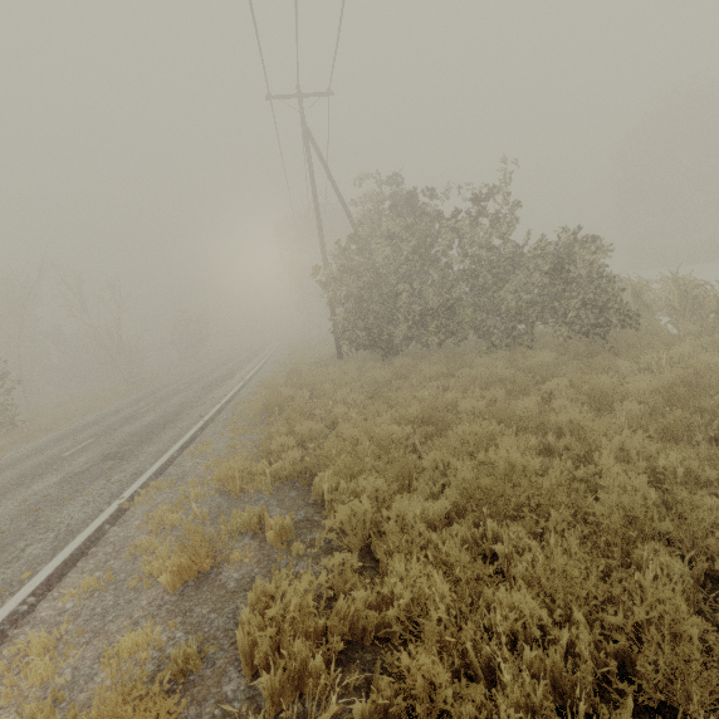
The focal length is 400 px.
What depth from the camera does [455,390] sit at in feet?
32.6

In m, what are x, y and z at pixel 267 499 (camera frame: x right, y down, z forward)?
(-1.47, 2.22, 6.22)

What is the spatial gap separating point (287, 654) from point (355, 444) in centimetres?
489

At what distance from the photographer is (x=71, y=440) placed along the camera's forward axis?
13.0 meters

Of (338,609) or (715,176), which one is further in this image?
(715,176)

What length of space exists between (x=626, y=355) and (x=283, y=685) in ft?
31.6

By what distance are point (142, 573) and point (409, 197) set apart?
44.2ft

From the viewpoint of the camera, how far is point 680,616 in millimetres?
2539

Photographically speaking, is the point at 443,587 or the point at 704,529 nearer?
the point at 443,587

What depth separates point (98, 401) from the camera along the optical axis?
23.6 metres

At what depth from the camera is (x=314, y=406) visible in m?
10.9

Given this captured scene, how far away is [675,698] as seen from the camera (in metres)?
2.50

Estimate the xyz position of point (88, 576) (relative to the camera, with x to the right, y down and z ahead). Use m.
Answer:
(-3.51, 2.81, 4.97)

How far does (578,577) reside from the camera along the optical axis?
3.29 meters

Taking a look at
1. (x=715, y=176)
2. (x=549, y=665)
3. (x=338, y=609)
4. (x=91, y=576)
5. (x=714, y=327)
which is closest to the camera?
(x=549, y=665)

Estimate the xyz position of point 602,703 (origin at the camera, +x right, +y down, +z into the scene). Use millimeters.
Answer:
(1595, 2269, 2640)

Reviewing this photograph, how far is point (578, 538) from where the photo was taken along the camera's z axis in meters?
3.81

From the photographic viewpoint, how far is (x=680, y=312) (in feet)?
36.7

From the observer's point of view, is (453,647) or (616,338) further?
(616,338)

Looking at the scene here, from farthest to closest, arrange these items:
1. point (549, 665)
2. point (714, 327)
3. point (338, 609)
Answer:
point (714, 327) > point (338, 609) > point (549, 665)
